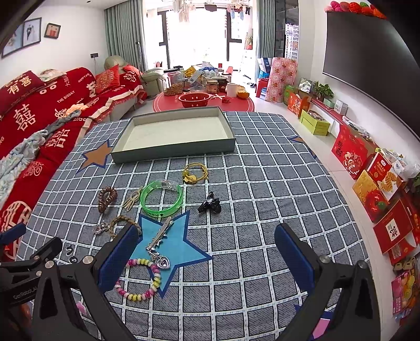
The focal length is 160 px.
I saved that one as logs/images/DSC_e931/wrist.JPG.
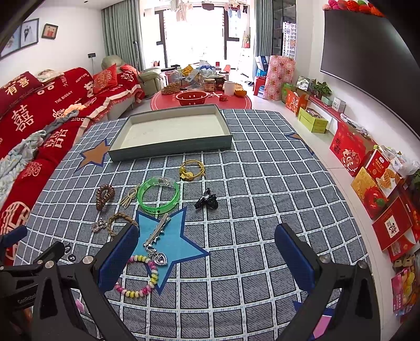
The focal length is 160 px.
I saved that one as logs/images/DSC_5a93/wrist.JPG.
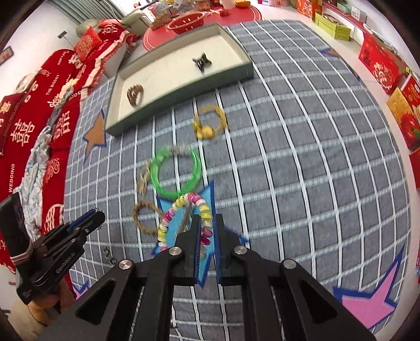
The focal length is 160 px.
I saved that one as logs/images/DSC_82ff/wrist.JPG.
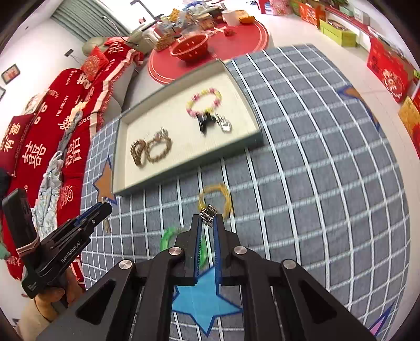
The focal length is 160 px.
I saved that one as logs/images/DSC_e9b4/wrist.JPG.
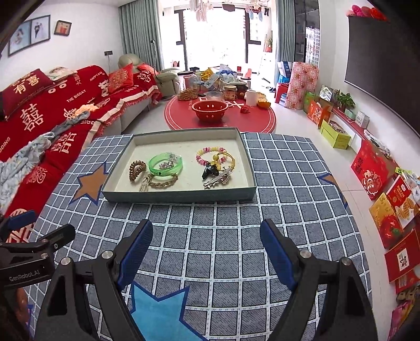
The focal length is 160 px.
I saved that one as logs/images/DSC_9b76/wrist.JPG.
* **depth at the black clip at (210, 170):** 31.8 centimeters
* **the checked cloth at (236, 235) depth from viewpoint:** 23.5 centimeters
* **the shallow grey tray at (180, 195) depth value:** 26.7 centimeters
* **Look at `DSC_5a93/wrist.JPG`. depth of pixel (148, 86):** 210.2 centimeters
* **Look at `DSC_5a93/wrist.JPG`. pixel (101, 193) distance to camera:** 26.9 centimeters
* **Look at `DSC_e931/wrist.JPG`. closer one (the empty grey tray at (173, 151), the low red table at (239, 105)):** the empty grey tray
